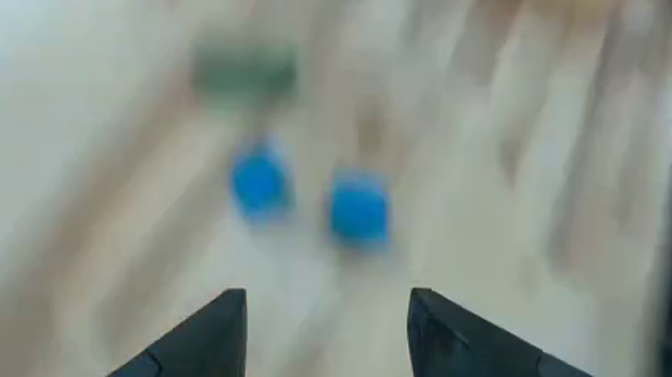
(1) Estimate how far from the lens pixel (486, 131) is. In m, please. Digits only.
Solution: 0.423
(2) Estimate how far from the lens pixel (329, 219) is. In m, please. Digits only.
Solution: 0.334
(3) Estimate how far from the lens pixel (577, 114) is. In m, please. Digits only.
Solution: 0.471
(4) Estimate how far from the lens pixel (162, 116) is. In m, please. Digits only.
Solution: 0.326
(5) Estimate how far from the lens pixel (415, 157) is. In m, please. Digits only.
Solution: 0.386
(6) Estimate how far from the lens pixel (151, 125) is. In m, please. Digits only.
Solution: 0.320
